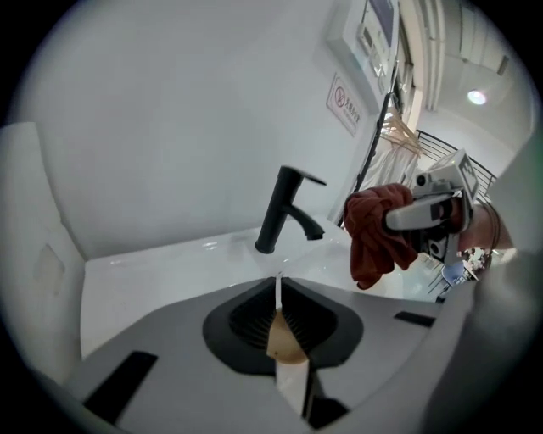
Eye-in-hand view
Input: depth from camera for the faucet at 284,208
Answer in millimeters.
Output: 223 mm.
Input: Can you measure the cloth at 377,233 to the faucet at 284,208 in millimeters?
Output: 147 mm.
Input: How far do you reckon point 296,119 is from point 176,217 in millimeters?
Output: 342 mm.
Input: Guess how far point 257,239 is from the lens. Answer in millimeters.
Output: 283 mm.
Input: i need the depth for point 300,102
Answer in millimeters.
Output: 239 mm.
Input: How far is point 249,276 away from point 263,185 in millimeters?
Output: 210 mm.
Input: Checking: how far is the cloth at 377,233 from my camera right now in millimeters?
Output: 132 mm.
